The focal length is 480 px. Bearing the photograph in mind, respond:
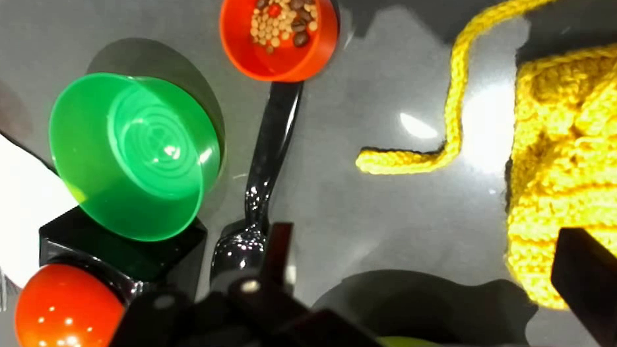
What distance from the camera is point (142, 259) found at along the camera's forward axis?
0.34 m

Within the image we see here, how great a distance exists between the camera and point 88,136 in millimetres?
370

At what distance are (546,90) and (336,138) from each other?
0.13 metres

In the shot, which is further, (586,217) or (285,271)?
(586,217)

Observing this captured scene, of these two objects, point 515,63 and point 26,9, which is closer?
point 515,63

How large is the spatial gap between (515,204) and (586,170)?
0.04 metres

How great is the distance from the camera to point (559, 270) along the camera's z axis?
5.99 inches

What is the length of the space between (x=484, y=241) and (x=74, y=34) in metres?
0.33

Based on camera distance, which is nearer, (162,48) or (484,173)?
(484,173)

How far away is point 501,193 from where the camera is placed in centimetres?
30.0

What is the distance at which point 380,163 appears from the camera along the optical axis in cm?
31.3

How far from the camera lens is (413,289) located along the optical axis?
0.35 meters

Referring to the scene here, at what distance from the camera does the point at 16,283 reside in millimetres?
501

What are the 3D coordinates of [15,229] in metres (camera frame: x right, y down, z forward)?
(-0.272, 0.053, 0.467)

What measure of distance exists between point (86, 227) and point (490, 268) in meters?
0.28

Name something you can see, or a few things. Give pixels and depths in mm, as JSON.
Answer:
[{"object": "green cup", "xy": [140, 152], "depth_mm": 383}, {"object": "black spoon", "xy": [267, 146], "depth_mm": 336}, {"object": "red measuring cup", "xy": [277, 27], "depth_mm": 303}]

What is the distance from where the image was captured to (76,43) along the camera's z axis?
372 millimetres

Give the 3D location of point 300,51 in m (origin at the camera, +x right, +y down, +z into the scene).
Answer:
(-0.004, -0.074, 0.299)
